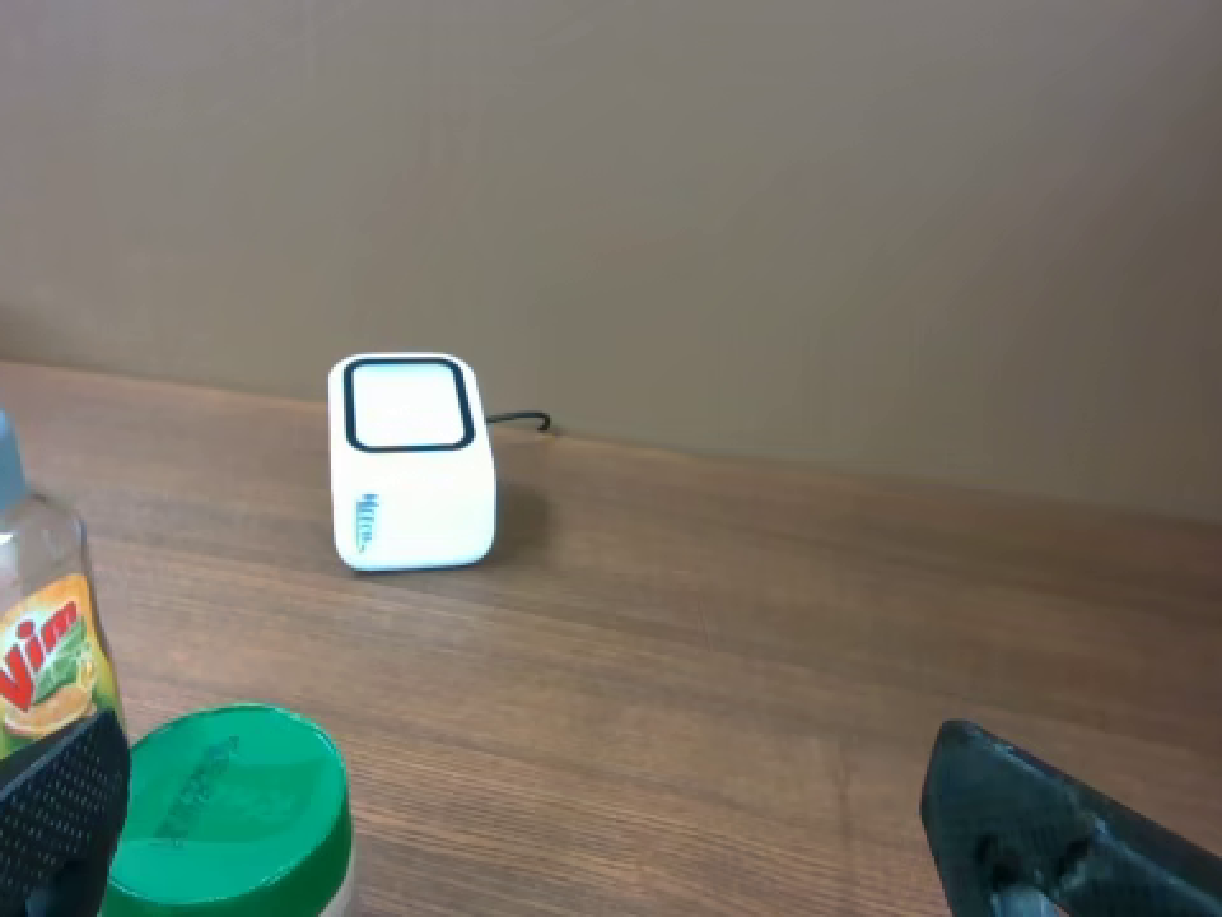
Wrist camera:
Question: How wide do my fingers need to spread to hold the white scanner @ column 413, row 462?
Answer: approx. 3.3 inches

